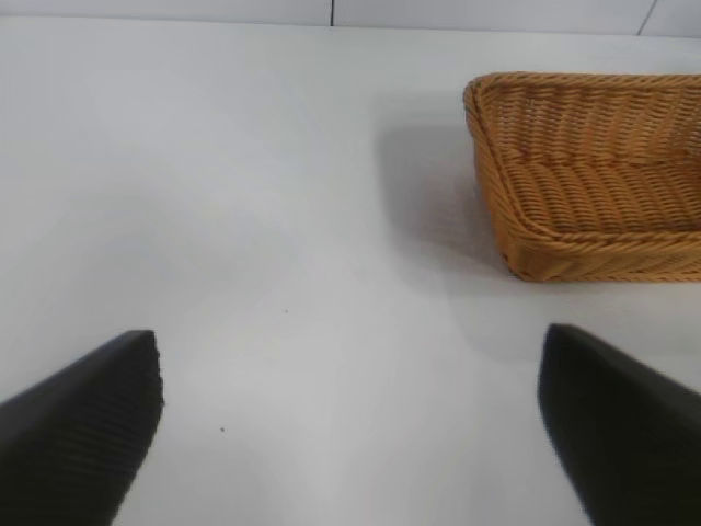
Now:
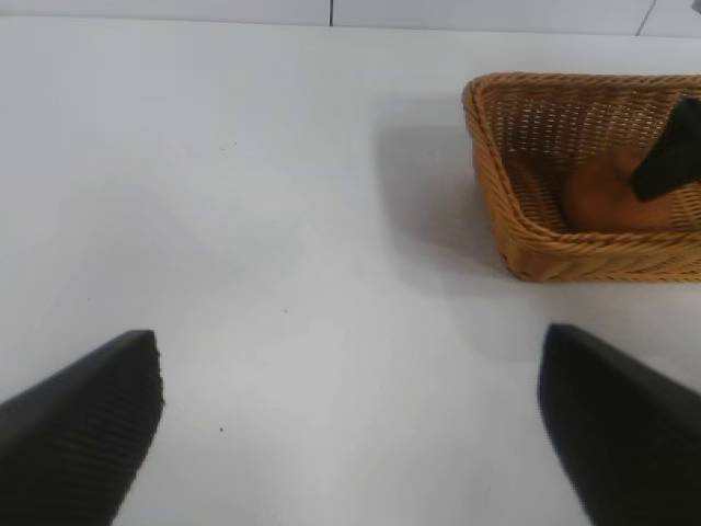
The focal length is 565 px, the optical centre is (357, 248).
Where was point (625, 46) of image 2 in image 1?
[627, 46]
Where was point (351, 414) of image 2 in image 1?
[351, 414]
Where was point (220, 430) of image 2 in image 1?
[221, 430]
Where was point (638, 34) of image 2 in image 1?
[638, 34]
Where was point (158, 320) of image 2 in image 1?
[158, 320]
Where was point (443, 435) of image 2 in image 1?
[443, 435]
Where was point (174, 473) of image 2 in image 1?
[174, 474]
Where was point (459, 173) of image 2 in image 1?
[460, 173]
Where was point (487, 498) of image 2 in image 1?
[488, 498]
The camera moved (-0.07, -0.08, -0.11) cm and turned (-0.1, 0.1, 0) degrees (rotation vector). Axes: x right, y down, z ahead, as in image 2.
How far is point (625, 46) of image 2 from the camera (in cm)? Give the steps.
Same point in image 1: (627, 46)
Lens distortion: small
With the camera's turn undone = (627, 46) rotated by (0.1, -0.1, 0) degrees = (626, 45)
Parallax in x = 626 - 625 = 1 px, too small to triangulate
Estimated depth ≈ 71.0 cm
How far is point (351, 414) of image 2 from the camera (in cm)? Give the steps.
Same point in image 1: (351, 414)
Lens distortion: small
With the camera's turn undone = (351, 414) rotated by (0.1, -0.1, 0) degrees = (350, 413)
Parallax in x = 350 - 351 = -1 px, too small to triangulate
Estimated depth ≈ 38.1 cm
